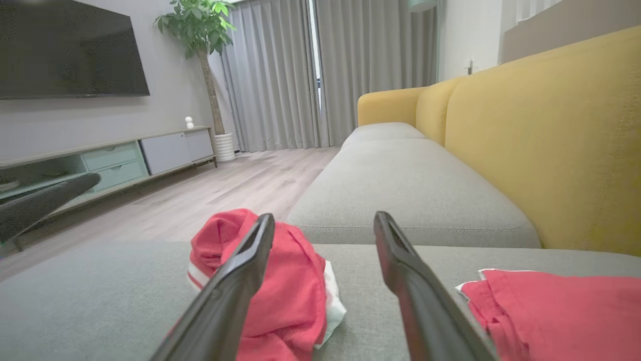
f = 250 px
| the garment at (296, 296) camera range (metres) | 0.23 |
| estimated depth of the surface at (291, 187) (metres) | 1.97 |
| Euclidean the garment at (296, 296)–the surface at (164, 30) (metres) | 3.56 |
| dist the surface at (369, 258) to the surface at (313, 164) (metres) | 2.36 |
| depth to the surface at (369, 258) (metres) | 0.35 |
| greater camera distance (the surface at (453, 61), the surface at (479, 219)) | surface at (453, 61) |
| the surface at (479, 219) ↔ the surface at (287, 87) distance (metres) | 3.56 |
